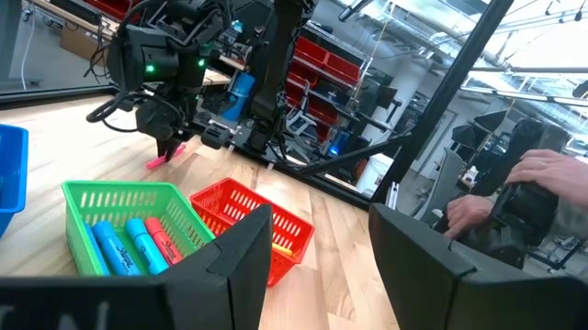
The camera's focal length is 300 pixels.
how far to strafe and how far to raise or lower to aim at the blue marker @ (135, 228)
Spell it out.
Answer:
Left by seven inches, down by five inches.
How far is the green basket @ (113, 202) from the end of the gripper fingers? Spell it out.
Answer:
Eleven inches.
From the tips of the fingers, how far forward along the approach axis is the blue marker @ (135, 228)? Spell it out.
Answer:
Seven inches.
